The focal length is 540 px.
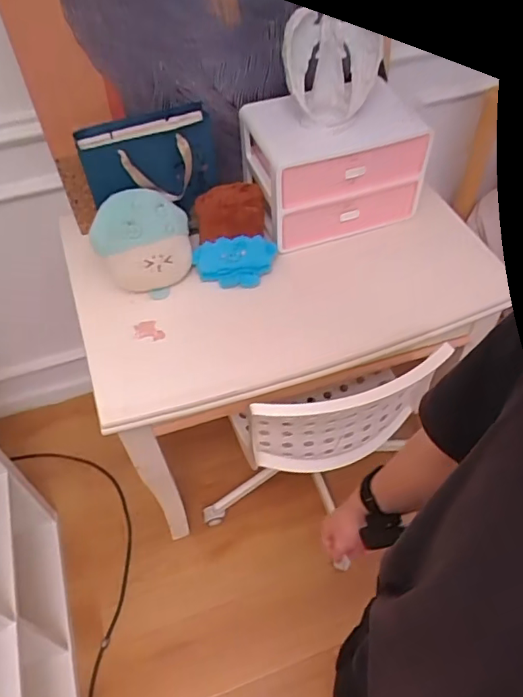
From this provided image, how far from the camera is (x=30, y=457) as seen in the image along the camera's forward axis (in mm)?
1743

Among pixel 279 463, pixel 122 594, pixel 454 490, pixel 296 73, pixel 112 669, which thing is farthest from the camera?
pixel 122 594

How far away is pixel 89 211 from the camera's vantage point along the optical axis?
4.160ft

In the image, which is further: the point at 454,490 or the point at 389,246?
the point at 389,246

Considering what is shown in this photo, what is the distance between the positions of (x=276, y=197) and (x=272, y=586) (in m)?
1.017

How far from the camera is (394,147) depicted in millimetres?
1098

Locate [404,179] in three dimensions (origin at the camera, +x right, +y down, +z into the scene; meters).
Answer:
(0.311, -0.367, 1.178)

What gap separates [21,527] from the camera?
1492 millimetres

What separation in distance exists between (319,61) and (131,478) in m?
1.306

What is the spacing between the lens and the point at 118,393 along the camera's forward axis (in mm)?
998

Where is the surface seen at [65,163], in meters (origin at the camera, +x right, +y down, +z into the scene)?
(-0.426, -0.401, 1.175)

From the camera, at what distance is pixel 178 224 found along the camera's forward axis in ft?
3.878

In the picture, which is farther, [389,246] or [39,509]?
[39,509]

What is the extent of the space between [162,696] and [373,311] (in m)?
1.067

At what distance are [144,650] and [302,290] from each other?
38.24 inches

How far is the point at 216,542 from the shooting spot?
1.533 m

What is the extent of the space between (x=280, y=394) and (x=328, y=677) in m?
0.796

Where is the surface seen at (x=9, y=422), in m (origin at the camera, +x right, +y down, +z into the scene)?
(-0.857, 0.251, 1.841)

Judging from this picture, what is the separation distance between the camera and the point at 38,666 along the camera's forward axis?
133.0cm

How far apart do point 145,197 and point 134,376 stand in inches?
14.17

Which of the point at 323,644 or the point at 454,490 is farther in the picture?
the point at 323,644

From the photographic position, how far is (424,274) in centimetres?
132.8

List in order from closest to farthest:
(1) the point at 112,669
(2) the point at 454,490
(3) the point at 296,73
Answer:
1. (2) the point at 454,490
2. (3) the point at 296,73
3. (1) the point at 112,669
